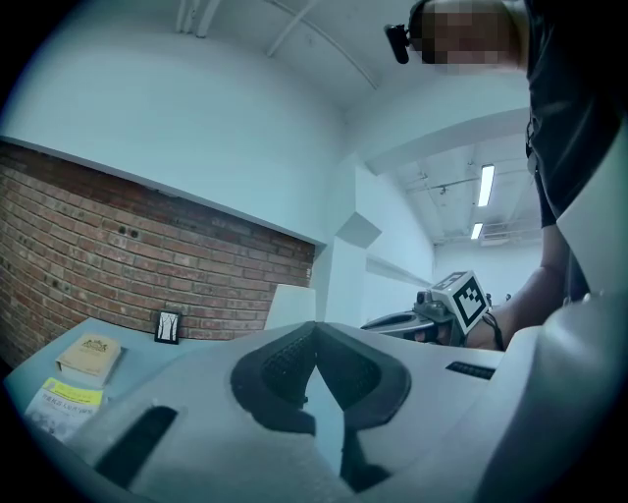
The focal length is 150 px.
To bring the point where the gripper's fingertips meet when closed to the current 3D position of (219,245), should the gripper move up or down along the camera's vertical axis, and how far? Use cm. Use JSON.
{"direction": "up", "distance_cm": 7.4}

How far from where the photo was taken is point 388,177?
2106mm

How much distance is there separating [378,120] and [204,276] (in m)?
1.829

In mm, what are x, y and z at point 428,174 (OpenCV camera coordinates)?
(2089, -1367, 2147)

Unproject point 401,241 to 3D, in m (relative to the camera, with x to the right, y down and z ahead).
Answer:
(1.372, -0.122, 2.120)

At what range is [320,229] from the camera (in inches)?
40.15

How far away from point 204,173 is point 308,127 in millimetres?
945

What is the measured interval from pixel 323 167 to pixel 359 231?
0.589 meters

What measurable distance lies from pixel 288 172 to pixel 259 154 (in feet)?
0.701

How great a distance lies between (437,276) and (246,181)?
5910 mm

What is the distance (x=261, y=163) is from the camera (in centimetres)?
76.4

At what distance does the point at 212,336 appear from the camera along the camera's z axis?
63.2 cm

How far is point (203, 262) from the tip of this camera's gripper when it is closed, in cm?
79.3

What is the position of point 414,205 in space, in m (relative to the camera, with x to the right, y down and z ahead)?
(2.386, -1.027, 3.057)

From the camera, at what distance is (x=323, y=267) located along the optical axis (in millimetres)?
1032

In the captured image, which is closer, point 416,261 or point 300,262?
point 300,262

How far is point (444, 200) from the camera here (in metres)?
2.642

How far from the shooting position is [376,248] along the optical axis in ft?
5.022

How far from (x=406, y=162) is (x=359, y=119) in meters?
0.779

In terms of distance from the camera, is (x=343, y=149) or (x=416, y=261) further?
(x=416, y=261)

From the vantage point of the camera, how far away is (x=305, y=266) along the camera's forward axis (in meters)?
1.080

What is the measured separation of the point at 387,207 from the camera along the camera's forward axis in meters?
1.876

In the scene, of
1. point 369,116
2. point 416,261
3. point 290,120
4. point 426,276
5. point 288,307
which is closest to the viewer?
point 288,307

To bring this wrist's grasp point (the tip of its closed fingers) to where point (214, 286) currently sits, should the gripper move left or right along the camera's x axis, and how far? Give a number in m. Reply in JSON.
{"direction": "left", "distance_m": 0.530}

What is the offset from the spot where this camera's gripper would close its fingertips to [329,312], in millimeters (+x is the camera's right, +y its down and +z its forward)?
(91, 368, 817)

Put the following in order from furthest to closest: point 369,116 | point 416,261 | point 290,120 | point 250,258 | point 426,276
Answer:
point 426,276 → point 416,261 → point 369,116 → point 290,120 → point 250,258
